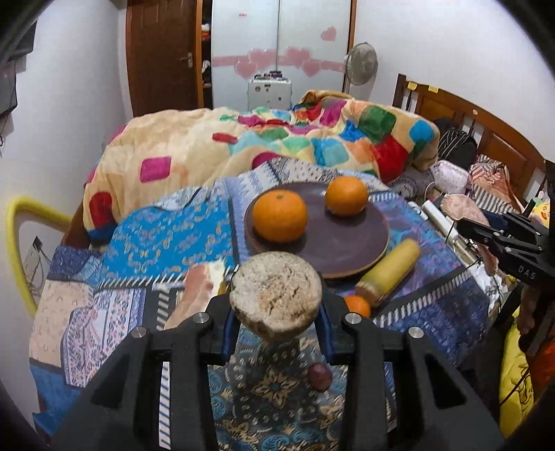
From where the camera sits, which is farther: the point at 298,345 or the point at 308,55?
the point at 308,55

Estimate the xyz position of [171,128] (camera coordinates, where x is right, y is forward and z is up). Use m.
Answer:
(-0.372, 0.626, 0.331)

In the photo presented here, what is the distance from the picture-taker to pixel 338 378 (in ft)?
0.47

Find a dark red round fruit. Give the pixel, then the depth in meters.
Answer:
(319, 376), 0.138 meters

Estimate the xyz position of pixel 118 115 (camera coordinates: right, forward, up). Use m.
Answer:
(-1.805, 1.666, 1.220)

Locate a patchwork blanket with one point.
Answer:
(278, 146)

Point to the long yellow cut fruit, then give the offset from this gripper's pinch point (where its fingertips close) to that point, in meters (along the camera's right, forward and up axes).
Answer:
(391,271), offset (0.119, 0.066, -0.015)

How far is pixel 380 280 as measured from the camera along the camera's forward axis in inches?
7.44

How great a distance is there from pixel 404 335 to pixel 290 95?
1.81m

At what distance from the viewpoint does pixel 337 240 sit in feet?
0.89

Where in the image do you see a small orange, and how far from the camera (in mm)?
[357, 305], 174 mm

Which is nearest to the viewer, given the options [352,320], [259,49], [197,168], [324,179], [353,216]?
[352,320]

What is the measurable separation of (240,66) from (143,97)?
4.234 feet

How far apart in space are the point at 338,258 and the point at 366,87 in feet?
6.83

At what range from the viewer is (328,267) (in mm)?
229

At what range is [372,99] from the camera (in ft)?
5.38

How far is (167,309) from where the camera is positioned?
193 millimetres

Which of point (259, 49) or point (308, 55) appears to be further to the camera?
point (308, 55)

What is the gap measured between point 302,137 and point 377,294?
21.97 inches

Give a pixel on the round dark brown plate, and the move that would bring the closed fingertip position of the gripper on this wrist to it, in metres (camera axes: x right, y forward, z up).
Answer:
(347, 239), offset (0.091, 0.140, 0.014)

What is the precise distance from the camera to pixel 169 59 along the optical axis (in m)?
1.64

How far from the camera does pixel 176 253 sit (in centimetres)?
25.4
